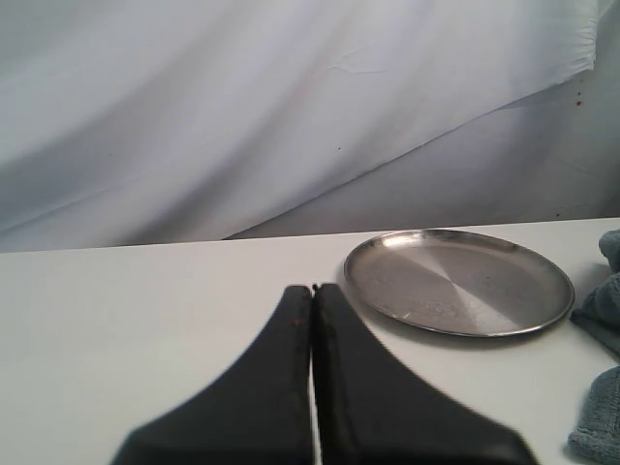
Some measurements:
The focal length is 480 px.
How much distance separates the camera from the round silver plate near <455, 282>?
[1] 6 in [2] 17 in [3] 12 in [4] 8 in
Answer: 2
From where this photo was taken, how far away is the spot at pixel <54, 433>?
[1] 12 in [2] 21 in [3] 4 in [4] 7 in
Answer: 1
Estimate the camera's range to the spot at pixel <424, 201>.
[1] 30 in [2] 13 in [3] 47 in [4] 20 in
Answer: 1
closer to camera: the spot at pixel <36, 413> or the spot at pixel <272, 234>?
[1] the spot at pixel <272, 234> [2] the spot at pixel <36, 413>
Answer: 2
